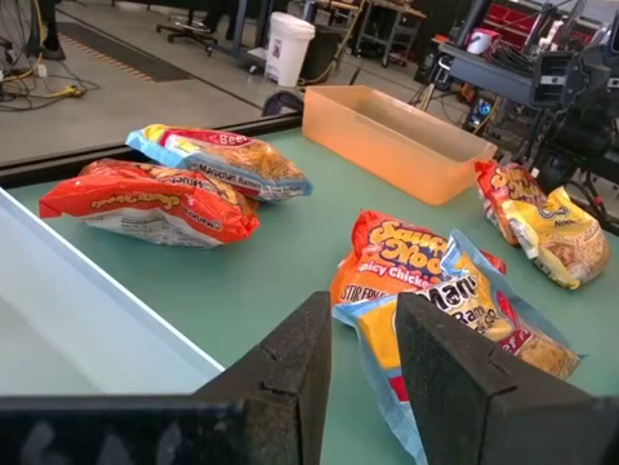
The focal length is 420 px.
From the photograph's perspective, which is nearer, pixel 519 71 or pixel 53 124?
pixel 519 71

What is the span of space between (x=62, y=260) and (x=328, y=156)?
1.377 ft

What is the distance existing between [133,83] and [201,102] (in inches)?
20.33

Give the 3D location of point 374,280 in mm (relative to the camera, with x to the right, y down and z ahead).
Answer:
(46, 34, 291)

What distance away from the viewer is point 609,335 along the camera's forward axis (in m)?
0.38

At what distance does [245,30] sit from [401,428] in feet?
16.94

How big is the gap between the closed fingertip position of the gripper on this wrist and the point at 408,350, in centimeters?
1.9

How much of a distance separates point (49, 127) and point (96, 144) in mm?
272

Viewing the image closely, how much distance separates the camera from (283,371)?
65 millimetres

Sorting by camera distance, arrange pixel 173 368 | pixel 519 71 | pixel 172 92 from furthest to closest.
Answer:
pixel 172 92 > pixel 519 71 > pixel 173 368

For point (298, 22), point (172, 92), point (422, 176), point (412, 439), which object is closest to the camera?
point (412, 439)

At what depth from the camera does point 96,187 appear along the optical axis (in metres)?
0.28

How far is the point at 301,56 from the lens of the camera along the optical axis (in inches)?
169.58

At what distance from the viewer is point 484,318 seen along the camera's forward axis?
24.2cm

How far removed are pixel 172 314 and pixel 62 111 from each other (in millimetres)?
2713

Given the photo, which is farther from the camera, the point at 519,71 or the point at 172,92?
the point at 172,92

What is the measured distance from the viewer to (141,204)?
29.2 cm

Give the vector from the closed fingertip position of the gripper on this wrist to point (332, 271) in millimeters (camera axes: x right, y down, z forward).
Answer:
(4, 13, 242)

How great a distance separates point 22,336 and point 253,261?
15.7cm

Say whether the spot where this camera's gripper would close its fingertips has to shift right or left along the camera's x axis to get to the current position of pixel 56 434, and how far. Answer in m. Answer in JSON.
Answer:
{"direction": "left", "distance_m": 0.037}

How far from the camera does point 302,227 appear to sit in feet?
1.31

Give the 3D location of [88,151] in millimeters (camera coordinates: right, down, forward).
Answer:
(-200, -73, 386)

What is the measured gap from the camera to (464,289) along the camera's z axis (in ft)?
0.82

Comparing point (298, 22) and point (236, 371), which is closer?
point (236, 371)

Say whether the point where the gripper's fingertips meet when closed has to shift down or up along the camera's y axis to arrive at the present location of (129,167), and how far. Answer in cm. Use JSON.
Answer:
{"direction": "up", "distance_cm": 6.8}

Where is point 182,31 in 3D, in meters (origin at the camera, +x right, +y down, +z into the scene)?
(-1.393, -2.204, 4.650)

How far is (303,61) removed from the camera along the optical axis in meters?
4.49
